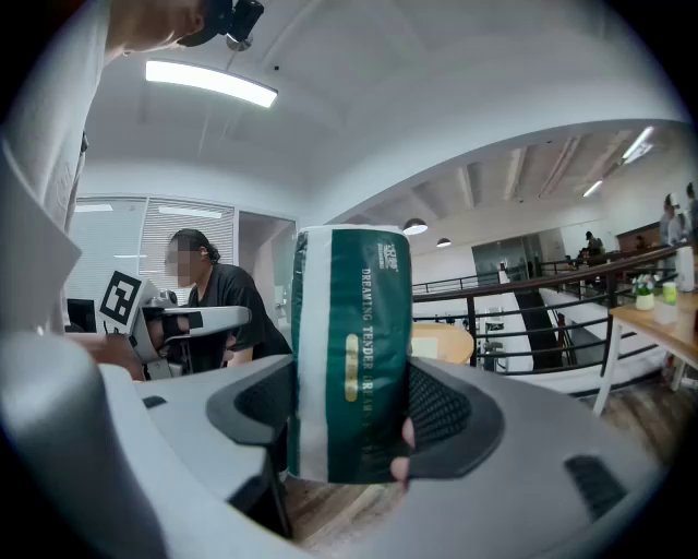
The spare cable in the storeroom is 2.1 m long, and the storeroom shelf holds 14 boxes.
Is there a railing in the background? Yes, there is a dark railing in the background on the right.
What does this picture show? A wide-angle view from a gripper holding a packet upright in an indoor space, with people, a railing and tables in the background.
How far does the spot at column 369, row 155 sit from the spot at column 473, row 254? Approximately 5.25 m.
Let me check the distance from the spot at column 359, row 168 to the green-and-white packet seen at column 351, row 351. Approximately 2.09 m.
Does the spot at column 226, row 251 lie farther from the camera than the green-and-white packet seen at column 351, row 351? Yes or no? Yes.
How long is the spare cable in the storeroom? The spare cable is 2.1 m long.
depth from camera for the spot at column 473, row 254 Approximately 4.88 m.
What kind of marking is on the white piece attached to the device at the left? It has a black-and-white square marker pattern, like a printed tag.
